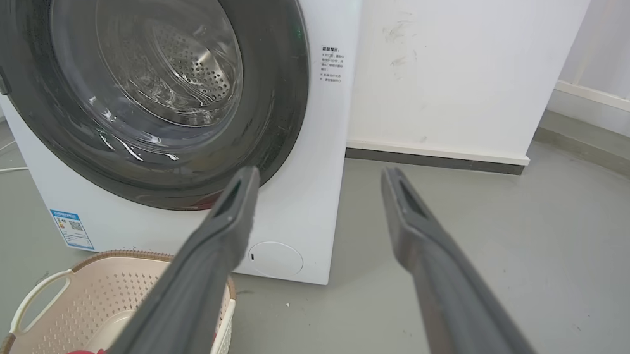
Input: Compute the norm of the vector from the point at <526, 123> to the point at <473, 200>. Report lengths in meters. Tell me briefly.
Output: The point at <526, 123> and the point at <473, 200> are 0.33m apart.
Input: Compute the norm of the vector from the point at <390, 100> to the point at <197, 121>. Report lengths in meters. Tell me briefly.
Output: The point at <390, 100> and the point at <197, 121> are 0.69m apart.
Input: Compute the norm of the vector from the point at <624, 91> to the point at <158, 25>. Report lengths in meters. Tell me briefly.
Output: The point at <624, 91> and the point at <158, 25> are 1.69m apart.
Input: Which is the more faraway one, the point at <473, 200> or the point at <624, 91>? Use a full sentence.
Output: Of the point at <473, 200> and the point at <624, 91>, the one with the larger depth is the point at <624, 91>.
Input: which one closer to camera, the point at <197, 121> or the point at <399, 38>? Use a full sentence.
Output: In the comparison between the point at <197, 121> and the point at <399, 38>, the closer to the camera is the point at <197, 121>.
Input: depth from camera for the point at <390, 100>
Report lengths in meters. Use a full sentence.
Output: In this image, the depth of the point at <390, 100> is roughly 1.04m.
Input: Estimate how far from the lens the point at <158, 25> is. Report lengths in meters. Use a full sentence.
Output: Seen from the camera, the point at <158, 25> lies at a depth of 0.46m.
